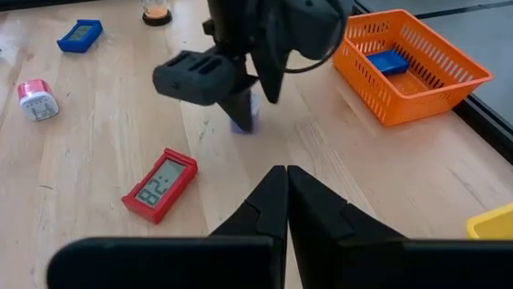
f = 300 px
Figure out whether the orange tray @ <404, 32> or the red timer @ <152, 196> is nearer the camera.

red timer

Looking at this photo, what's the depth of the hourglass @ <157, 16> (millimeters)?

458

